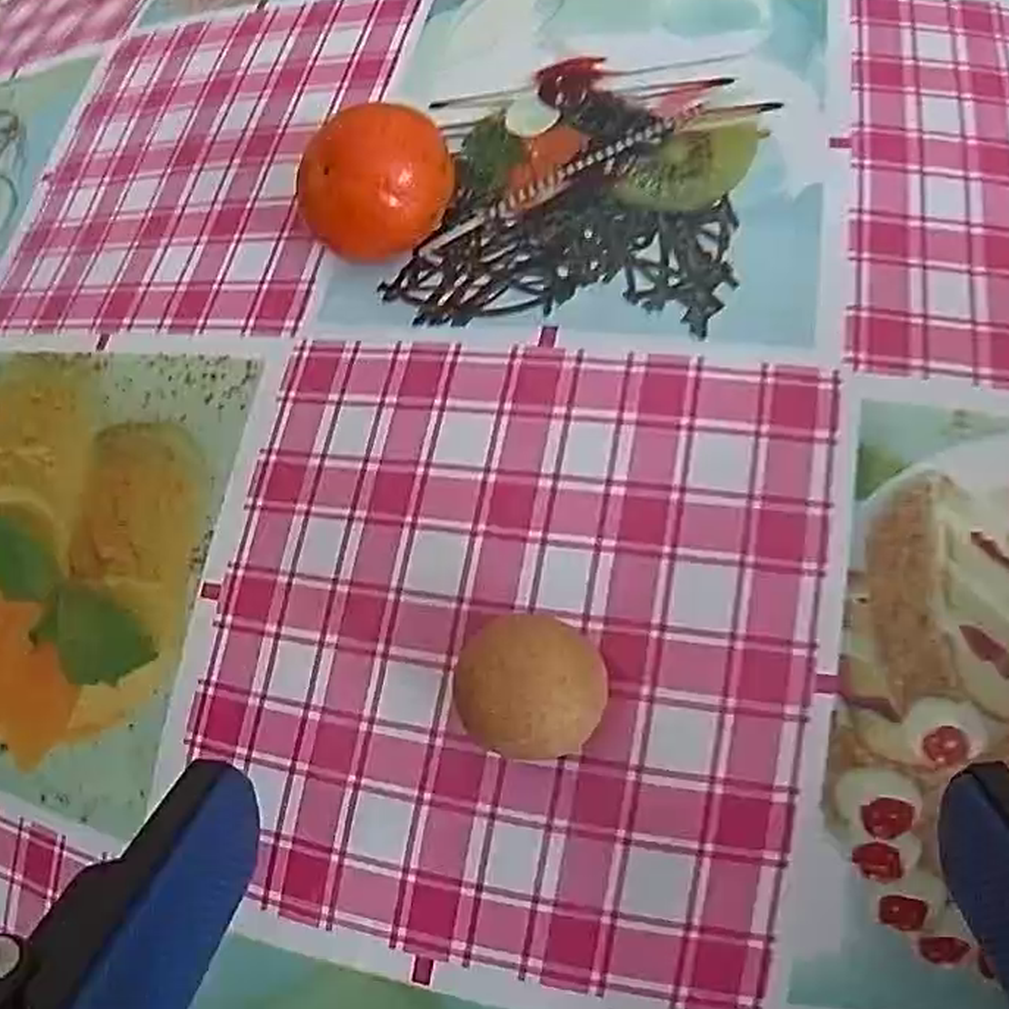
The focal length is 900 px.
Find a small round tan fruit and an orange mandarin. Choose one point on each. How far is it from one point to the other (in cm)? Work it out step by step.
Small round tan fruit: pixel (527, 691), depth ≈ 14.4 cm
Orange mandarin: pixel (373, 179), depth ≈ 18.0 cm
Gap in the image plane ≈ 10.7 cm
Depth gap = 18.0 − 14.4 = 3.6 cm
Distance = √(gap in the image plane² + depth gap²) = √(10.7² + 3.6²) = 11.3 cm
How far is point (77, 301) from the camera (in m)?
0.222
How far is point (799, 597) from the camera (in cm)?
16.3
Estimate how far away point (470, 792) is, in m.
0.161
